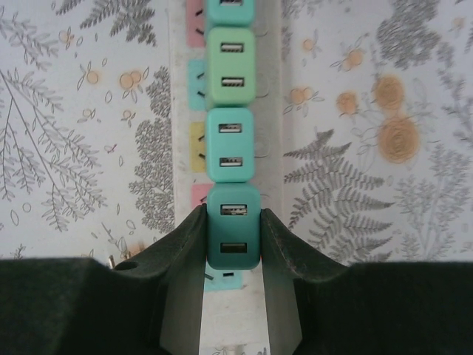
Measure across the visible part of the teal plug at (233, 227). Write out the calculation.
Actual span: about 4.2 cm
Edges: (233, 183), (233, 269)
Span in pixels = 269 - 183 = 86 px
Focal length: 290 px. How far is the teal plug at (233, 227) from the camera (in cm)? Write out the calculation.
Distance from the camera = focal length * actual span / span in pixels = 290 * 4.2 / 86 = 14.2 cm
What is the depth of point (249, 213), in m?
0.141
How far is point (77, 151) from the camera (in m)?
0.215
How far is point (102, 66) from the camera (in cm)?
21.4
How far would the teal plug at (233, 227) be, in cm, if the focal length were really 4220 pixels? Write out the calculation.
Distance from the camera = focal length * actual span / span in pixels = 4220 * 4.2 / 86 = 206.1 cm
